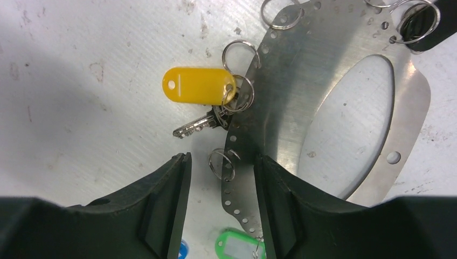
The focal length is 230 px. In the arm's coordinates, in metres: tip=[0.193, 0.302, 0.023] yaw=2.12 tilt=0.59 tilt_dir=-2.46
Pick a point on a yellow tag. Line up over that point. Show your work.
Yellow tag: at (192, 84)
Spot straight below the gripper: (223, 150)
Offset right in the image ≈ -0.019 m
Offset up in the image ≈ 0.043 m
Image right, in the arm's axes = (cos(yaw), sin(yaw)) = (cos(2.12), sin(2.12)) = (-0.522, 0.853)
Image up, in the arm's axes = (-sin(yaw), cos(yaw)) = (-0.853, -0.522)
Move = offset right × image right + offset up × image up = -0.019 × (-0.522, 0.853) + 0.043 × (-0.853, -0.522) = (-0.027, -0.039) m
New position = tip + move = (0.193, 0.302) + (-0.027, -0.039) = (0.166, 0.263) m
Distance to move = √((-0.027)² + (-0.039)²) = 0.047 m
Lined up before the move (within 0.02 m)? 0.047 ≥ 0.02, so no
